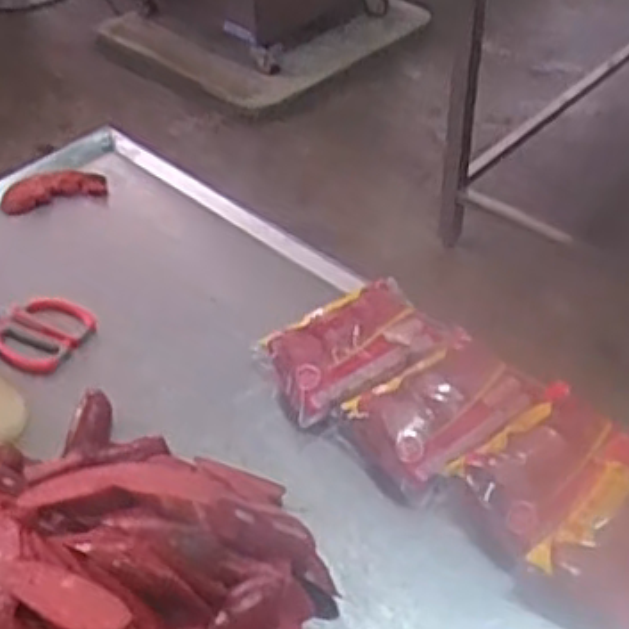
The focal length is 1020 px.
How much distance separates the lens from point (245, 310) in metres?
0.922

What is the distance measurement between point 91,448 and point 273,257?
10.62 inches

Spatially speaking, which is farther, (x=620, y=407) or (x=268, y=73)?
(x=268, y=73)

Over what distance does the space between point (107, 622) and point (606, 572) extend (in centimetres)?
33.5

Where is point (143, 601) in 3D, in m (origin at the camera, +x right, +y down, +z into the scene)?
(-0.098, 0.164, 0.585)

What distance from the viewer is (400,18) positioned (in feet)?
9.244

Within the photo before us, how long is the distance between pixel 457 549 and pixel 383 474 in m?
0.081

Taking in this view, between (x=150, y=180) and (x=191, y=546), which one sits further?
(x=150, y=180)

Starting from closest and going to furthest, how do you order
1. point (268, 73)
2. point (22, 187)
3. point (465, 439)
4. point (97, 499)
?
point (97, 499) → point (465, 439) → point (22, 187) → point (268, 73)

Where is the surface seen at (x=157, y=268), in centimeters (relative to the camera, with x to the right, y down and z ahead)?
(-14.7, -4.3, 96.3)

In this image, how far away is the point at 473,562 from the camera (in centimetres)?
71.5

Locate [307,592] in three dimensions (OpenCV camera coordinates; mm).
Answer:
(-5, 187, 687)

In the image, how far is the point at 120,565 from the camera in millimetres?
589

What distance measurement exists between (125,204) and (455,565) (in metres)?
0.514

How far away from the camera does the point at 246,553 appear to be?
0.678 meters

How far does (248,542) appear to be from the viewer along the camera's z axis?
68.4cm

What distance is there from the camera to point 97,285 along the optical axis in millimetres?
934

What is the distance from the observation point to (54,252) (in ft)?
3.230

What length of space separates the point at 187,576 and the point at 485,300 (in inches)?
60.62

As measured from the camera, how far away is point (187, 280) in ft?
3.108

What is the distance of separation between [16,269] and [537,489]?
532 millimetres

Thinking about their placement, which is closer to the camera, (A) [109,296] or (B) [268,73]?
(A) [109,296]

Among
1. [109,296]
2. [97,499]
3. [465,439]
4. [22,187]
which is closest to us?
[97,499]
